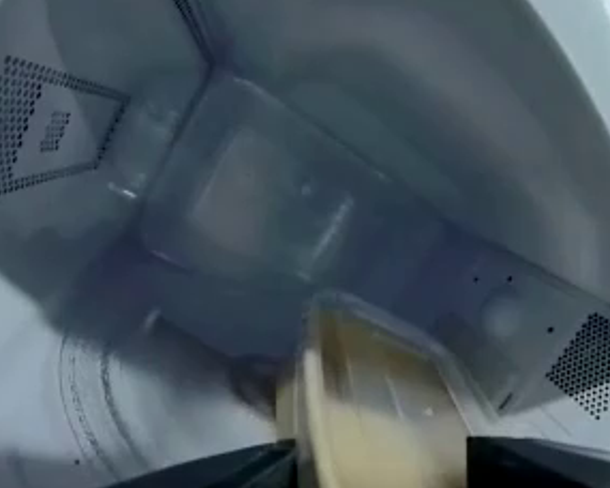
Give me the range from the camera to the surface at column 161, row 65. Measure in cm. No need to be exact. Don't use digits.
nineteen centimetres

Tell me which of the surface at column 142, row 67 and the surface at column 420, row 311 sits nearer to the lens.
the surface at column 142, row 67

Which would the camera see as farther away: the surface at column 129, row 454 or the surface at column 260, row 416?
the surface at column 260, row 416

